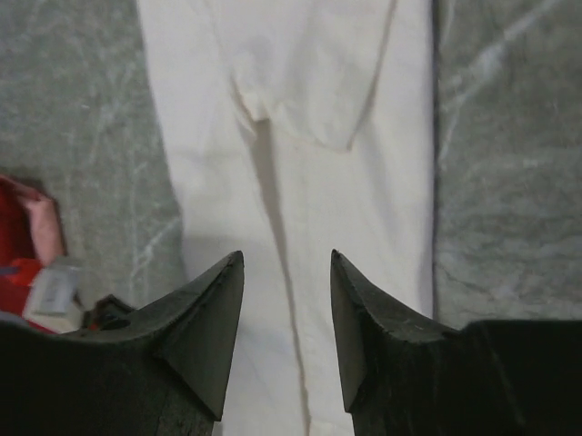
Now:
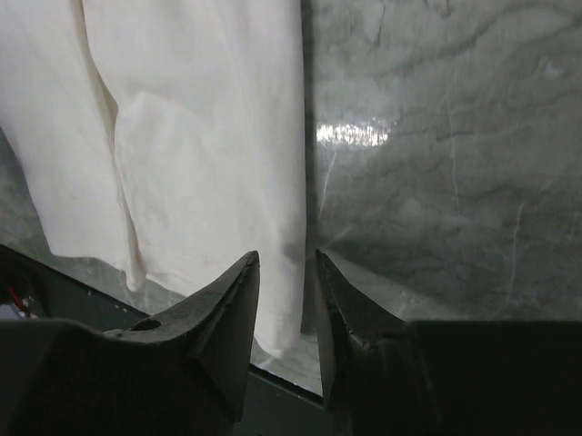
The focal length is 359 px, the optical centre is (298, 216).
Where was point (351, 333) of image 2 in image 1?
on the gripper
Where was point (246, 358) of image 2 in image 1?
on the gripper
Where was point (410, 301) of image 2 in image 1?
out of view
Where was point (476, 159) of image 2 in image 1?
out of view
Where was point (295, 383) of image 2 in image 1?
out of view
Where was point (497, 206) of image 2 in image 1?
out of view
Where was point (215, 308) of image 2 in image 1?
on the gripper
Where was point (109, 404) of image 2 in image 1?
on the gripper
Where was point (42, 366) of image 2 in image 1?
on the gripper
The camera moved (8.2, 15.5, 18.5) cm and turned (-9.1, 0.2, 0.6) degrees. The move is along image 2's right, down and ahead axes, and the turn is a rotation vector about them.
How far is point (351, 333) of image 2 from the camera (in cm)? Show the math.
In image 1: it moves with the camera, so can't triangulate
Depth: about 6.7 cm
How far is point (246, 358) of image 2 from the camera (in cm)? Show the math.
In image 1: it moves with the camera, so can't triangulate
Depth: about 12.6 cm
